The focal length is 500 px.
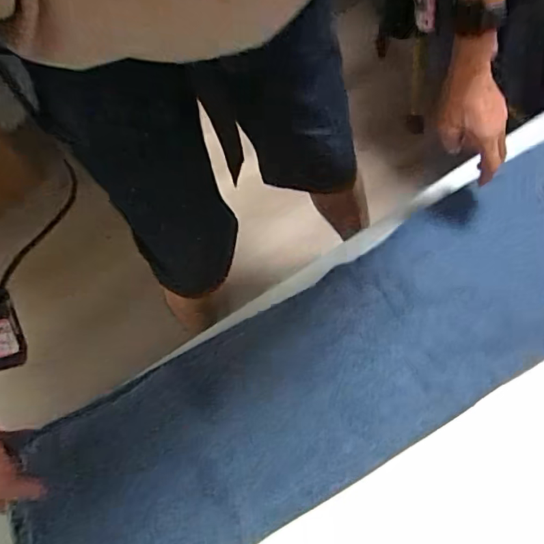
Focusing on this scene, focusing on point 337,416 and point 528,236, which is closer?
point 337,416

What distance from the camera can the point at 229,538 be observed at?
1.717 ft

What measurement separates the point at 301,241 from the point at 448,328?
1.850 ft

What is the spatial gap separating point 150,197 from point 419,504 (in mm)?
529

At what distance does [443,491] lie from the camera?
2.028 ft

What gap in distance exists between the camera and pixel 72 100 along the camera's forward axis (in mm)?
592

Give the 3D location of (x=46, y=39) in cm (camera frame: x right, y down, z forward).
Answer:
(-10.8, -11.4, 27.2)

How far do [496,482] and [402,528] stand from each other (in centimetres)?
13.6

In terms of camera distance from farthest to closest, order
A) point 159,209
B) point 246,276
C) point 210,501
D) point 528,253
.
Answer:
point 246,276 > point 159,209 > point 528,253 > point 210,501

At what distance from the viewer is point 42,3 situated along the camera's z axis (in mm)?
249

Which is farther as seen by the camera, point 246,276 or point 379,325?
point 246,276

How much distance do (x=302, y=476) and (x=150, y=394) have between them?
0.199 meters

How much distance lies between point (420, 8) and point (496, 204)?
28.9 centimetres

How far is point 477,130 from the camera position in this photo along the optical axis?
1.784 feet

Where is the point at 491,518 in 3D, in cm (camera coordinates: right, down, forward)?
(27.3, 30.5, 57.0)

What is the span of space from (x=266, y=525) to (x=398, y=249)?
36.1 cm

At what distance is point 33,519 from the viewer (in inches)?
21.37

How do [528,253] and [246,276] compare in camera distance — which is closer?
[528,253]

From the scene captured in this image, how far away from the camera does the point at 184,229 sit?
0.710 metres

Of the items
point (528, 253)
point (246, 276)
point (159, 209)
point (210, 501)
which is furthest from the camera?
point (246, 276)

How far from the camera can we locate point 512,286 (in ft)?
1.891

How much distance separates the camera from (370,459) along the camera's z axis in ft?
1.764

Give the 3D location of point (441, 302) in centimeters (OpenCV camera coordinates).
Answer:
(20.9, 3.8, 57.7)
